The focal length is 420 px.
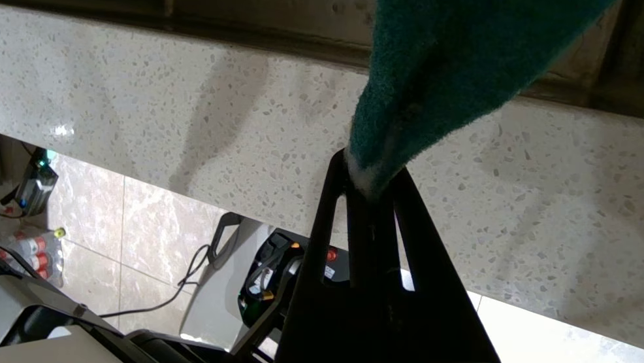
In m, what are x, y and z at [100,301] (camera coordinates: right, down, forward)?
(-0.851, 0.461, 1.615)

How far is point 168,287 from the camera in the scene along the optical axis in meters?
1.468

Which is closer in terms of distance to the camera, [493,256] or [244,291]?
[493,256]

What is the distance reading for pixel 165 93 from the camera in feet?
0.877

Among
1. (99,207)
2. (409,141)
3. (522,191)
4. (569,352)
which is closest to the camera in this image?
(409,141)

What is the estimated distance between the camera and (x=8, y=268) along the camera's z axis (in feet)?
1.369

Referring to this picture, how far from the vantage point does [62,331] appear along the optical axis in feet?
1.270

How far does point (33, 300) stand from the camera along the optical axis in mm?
399

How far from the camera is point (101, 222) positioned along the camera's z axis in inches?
60.71

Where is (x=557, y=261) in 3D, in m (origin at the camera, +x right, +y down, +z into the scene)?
(0.111, 0.038, 0.197)

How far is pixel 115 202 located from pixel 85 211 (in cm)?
16.9

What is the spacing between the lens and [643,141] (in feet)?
0.575

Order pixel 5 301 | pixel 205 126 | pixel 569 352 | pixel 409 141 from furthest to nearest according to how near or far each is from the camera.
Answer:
1. pixel 569 352
2. pixel 5 301
3. pixel 205 126
4. pixel 409 141

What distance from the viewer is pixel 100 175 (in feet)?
4.923

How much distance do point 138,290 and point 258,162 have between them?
1481mm

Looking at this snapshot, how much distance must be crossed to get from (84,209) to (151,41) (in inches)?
60.16

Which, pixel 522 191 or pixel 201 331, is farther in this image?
pixel 201 331

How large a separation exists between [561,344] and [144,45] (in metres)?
1.093

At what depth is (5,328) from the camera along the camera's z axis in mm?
391

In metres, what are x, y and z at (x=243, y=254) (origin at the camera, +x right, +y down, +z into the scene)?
(-0.194, 0.178, 1.042)

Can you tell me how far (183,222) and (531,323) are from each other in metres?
1.056

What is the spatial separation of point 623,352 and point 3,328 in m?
1.123

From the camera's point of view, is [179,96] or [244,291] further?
[244,291]
